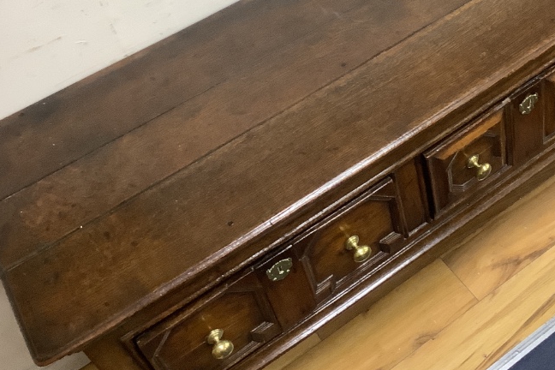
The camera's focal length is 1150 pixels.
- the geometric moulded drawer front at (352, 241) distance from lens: 2.07 m
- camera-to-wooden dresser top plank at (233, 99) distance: 2.08 m
